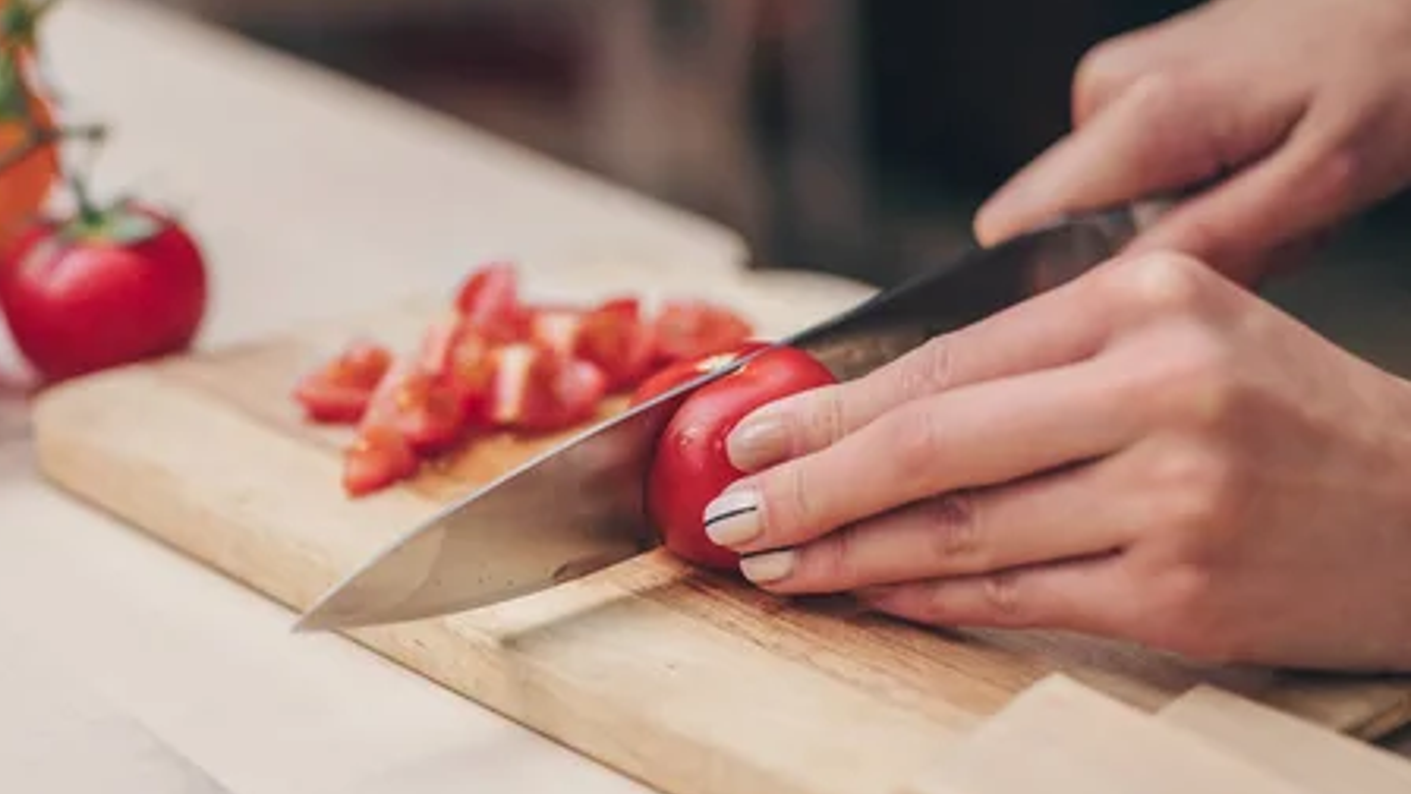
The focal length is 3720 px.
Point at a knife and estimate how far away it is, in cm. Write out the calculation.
Position in the image: (612, 452)
Edges: (297, 628), (1173, 200)
Span in the image = √((1173 - 297)² + (628 - 200)²) = 975 px
Real span ≈ 22.4 cm
Depth = focal length × real span / span in the image = 3720 × 22.4 / 975 = 85.5 cm
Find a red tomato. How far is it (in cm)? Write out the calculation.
Position in the image: (707, 448)
Edges: (662, 537), (779, 348)
Span in the image = √((779 - 662)² + (537 - 348)²) = 222 px
Real span ≈ 5.1 cm
Depth = focal length × real span / span in the image = 3720 × 5.1 / 222 = 85.5 cm
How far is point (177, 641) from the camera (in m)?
0.881
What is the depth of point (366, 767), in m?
0.822
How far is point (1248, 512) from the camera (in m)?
0.789
